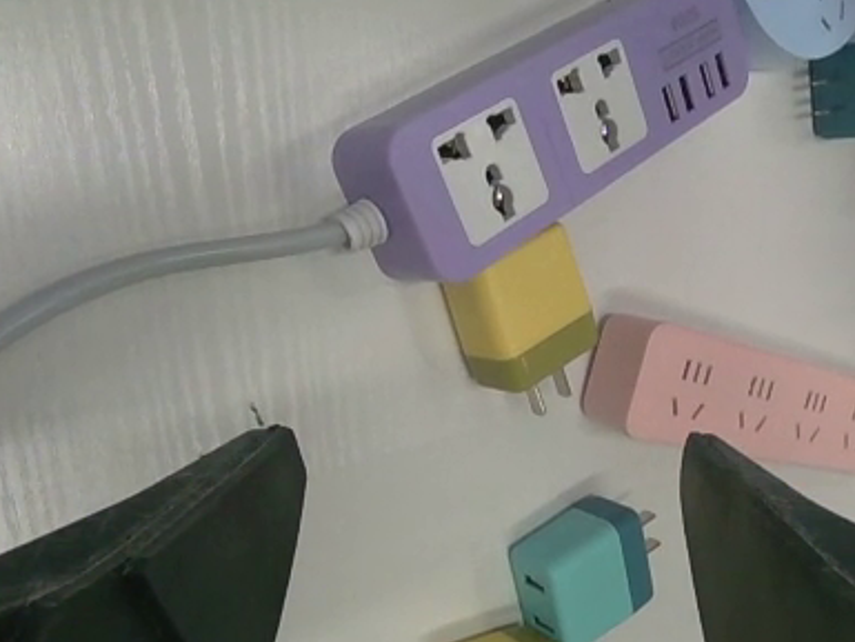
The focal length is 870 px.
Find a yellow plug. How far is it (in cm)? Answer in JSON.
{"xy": [520, 318], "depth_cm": 27.3}
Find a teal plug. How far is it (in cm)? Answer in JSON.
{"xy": [580, 567], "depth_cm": 30.6}
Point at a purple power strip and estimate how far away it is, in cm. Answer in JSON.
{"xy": [483, 161], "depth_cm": 25.3}
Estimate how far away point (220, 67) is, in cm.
23.1
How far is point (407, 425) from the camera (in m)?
0.283
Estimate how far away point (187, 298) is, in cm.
23.4
